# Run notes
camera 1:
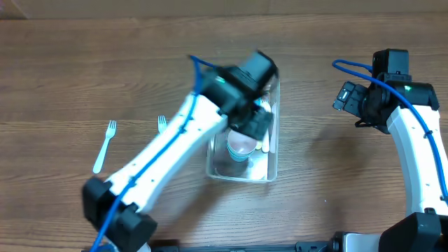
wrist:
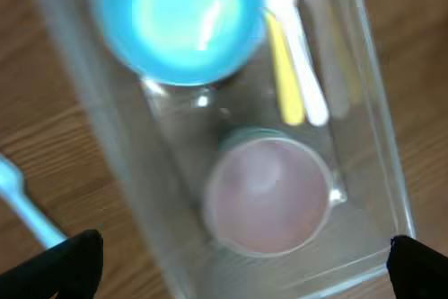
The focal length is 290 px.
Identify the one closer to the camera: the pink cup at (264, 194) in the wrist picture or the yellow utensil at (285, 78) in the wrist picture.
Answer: It looks like the pink cup is nearer.
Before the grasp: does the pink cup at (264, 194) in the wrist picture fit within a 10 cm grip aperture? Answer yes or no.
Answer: Yes
